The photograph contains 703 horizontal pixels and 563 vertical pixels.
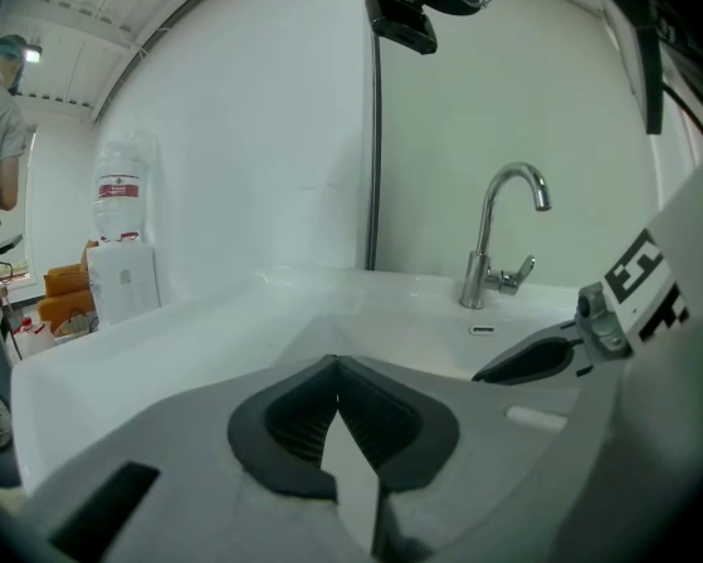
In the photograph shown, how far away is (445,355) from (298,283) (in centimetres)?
33.6

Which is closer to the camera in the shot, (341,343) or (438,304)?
(341,343)

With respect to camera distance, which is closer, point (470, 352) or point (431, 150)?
point (470, 352)

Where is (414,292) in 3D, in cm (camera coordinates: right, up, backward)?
(13.3, -2.3, -39.5)

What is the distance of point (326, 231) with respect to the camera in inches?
16.82

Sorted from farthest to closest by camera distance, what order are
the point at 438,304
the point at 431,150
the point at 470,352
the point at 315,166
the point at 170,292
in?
the point at 170,292 > the point at 431,150 > the point at 315,166 > the point at 438,304 > the point at 470,352

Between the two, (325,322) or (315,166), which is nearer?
(325,322)

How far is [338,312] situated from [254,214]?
0.37 m

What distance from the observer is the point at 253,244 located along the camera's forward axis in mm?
486

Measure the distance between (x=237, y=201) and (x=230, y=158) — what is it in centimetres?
14.5

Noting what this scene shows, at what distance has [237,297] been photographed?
1.049 feet

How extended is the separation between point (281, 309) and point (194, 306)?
145mm

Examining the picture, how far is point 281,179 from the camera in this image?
0.42 metres

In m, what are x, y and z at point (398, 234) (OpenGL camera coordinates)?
(0.137, 0.137, -0.540)

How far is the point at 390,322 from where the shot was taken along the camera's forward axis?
320mm

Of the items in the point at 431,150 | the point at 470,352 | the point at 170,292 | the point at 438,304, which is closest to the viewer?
the point at 470,352

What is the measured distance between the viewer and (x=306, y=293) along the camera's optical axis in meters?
0.40

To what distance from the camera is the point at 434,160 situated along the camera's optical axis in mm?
470

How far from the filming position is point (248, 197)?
45.7cm

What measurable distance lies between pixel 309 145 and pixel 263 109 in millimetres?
219

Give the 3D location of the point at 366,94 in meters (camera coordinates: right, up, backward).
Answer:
(0.048, 0.477, -0.359)

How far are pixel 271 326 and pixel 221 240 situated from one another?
42.7 cm

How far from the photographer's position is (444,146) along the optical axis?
45.3 centimetres
